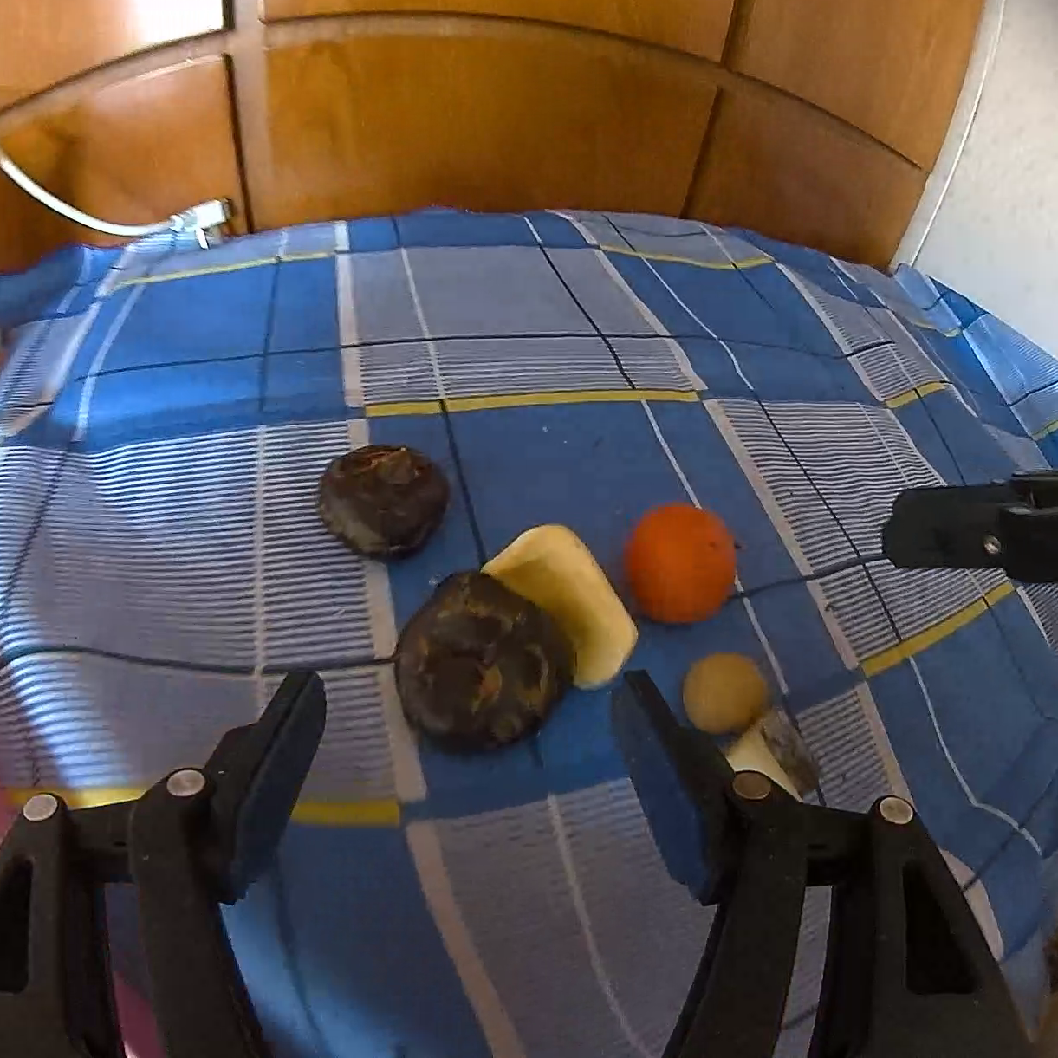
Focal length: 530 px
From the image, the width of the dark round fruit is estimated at 1.6 in.
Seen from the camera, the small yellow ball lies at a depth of 5.6 in.
